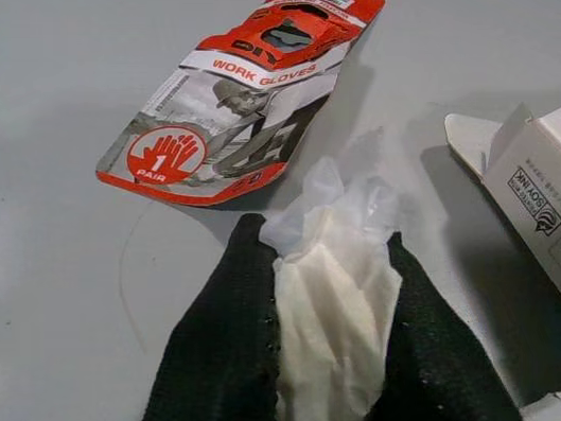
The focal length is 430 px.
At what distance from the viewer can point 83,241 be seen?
4.32 inches

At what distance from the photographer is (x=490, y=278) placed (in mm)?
110

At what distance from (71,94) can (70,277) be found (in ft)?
0.240

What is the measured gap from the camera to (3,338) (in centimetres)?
9.5

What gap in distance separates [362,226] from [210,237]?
0.043 m

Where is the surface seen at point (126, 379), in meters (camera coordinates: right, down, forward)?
(-0.031, 0.034, 0.088)

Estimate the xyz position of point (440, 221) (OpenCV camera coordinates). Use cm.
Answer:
(4.5, 0.3, 11.9)

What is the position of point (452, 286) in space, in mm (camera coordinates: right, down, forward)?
(43, 19, 108)

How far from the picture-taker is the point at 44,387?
8.9 centimetres

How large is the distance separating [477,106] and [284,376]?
0.401ft

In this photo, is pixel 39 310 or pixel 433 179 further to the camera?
pixel 433 179

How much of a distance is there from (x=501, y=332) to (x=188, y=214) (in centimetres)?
8.3

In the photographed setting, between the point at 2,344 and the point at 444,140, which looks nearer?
the point at 2,344

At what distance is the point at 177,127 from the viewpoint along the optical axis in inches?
5.26

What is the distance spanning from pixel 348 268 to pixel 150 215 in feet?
0.211

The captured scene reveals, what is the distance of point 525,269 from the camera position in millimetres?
112

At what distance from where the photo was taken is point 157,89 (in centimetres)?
14.9

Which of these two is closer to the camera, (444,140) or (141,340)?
(141,340)

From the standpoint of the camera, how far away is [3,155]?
127 millimetres

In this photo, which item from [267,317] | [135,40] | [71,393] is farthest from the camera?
[135,40]

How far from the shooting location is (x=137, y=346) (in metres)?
0.092

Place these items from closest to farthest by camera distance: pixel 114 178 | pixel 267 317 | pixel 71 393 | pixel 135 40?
pixel 267 317, pixel 71 393, pixel 114 178, pixel 135 40

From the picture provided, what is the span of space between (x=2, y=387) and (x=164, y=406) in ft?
0.175
